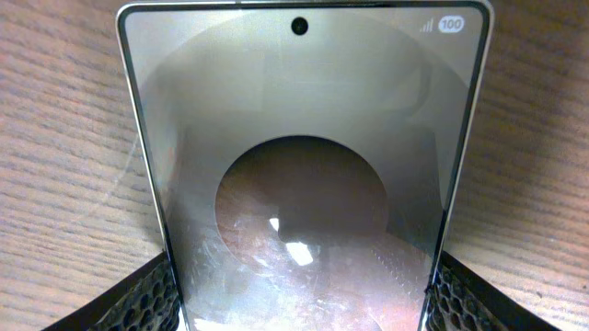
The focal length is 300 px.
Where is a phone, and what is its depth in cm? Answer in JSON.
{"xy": [304, 97], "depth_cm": 7.0}
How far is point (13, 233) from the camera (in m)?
0.09
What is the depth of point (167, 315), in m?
0.09
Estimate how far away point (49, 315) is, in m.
0.11
